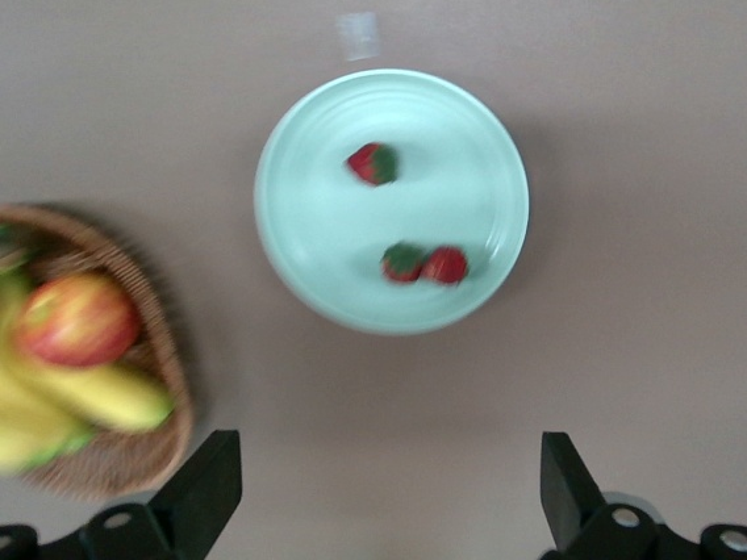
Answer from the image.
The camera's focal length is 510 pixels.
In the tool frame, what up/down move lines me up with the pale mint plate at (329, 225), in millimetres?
61 millimetres up
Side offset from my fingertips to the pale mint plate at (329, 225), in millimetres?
64 millimetres to the left
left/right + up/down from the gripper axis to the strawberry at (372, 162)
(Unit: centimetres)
2.6 centimetres to the left / 10.6 centimetres up
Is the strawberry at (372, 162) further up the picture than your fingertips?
yes
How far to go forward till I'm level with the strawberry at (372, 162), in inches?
about 8.0 inches
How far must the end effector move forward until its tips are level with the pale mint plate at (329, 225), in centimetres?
about 23.8 centimetres
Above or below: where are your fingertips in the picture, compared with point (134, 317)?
below
